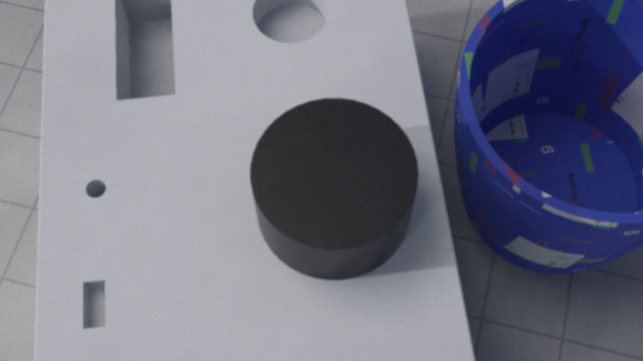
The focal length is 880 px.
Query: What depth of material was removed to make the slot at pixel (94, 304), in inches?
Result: 0.2
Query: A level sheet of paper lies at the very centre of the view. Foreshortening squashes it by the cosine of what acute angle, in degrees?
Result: 25
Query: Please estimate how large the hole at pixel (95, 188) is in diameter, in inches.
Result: 0.2
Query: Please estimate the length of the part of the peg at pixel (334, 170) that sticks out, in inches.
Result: 0.9
